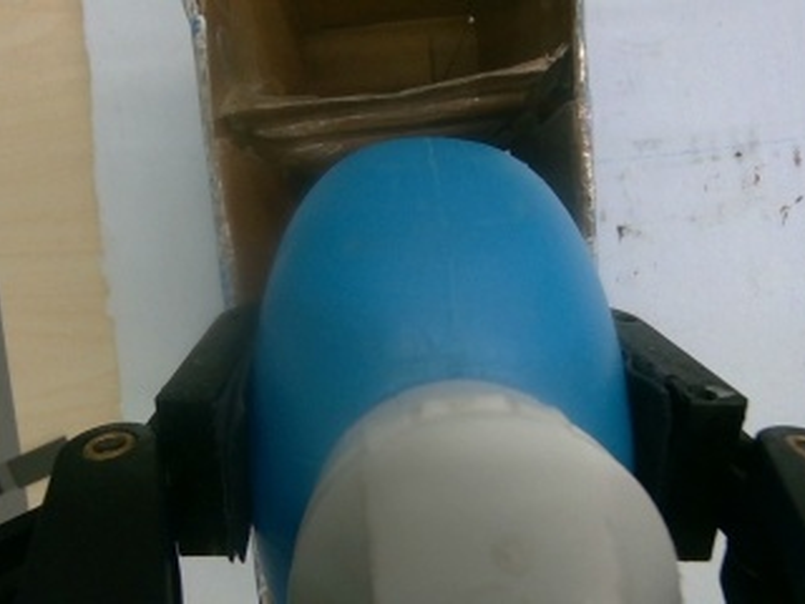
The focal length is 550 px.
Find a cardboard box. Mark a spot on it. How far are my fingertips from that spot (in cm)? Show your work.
Where the fingertips would meet: pixel (417, 338), depth ≈ 11.4 cm
Cardboard box: pixel (330, 76), depth ≈ 31.0 cm
Forward = object depth - fingertip depth = 31.0 - 11.4 = 19.6 cm
Right of the fingertips ≈ -3.2 cm
Down from the fingertips ≈ -13.6 cm
Straight-line distance = sqrt(forward^2 + right^2 + down^2) = sqrt(19.6^2 + (-3.2)^2 + (-13.6)^2) = 24.1 cm
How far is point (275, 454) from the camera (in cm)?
7.9
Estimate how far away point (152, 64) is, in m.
0.33
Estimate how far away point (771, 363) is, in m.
0.31
